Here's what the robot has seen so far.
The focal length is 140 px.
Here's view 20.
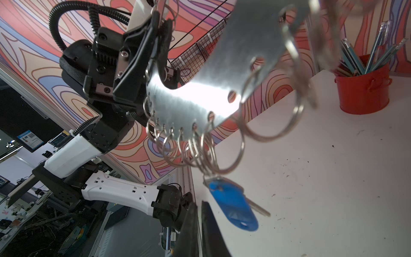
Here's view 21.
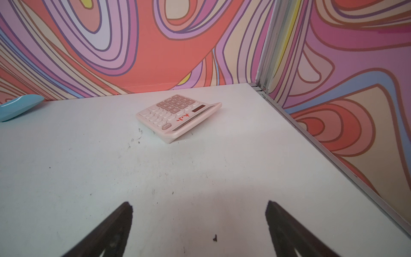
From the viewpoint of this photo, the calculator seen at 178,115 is 271 millimeters away.
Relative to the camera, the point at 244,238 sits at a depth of 153 millimeters.
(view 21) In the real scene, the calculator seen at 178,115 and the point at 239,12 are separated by 303 millimeters, point to point.
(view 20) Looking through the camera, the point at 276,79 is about 655 millimeters away.
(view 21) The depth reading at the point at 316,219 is 166 millimeters.
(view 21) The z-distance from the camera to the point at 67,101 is 364 millimeters.
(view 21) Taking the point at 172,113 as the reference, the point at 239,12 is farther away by 76 millimeters.
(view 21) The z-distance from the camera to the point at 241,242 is 151 millimeters.
